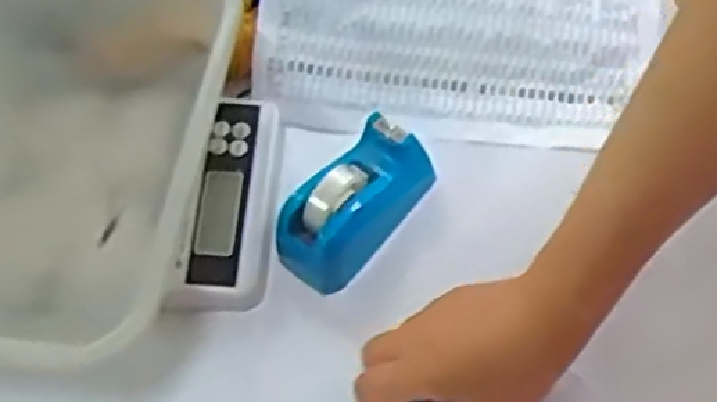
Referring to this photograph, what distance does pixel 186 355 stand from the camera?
597 millimetres

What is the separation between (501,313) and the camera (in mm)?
480

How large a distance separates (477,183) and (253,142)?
161mm

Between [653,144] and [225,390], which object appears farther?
[225,390]

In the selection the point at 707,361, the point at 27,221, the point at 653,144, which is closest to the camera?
the point at 653,144

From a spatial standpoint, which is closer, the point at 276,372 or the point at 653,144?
the point at 653,144

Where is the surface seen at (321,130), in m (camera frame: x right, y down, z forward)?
(-0.027, -0.051, 0.662)

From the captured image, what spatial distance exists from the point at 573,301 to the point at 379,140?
0.635ft

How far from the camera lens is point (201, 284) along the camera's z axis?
0.586 meters

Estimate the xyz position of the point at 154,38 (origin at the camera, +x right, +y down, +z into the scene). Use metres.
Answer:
(-0.146, -0.117, 0.649)

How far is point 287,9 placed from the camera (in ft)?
2.184

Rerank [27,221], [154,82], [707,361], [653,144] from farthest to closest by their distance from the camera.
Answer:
[154,82] → [27,221] → [707,361] → [653,144]

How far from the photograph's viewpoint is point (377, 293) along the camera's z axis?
60.6cm

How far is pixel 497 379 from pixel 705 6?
21.3 centimetres

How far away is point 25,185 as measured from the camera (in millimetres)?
623

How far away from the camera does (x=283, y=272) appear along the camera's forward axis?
0.603 metres

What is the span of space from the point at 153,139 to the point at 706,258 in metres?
0.384

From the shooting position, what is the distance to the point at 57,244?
59.5 cm

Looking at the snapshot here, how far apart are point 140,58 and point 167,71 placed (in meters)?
0.021

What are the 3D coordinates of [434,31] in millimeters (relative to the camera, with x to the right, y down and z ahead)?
(57, -127, 671)

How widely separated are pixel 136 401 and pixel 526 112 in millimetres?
333

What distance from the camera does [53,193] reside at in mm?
617

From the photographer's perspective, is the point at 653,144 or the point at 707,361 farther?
the point at 707,361
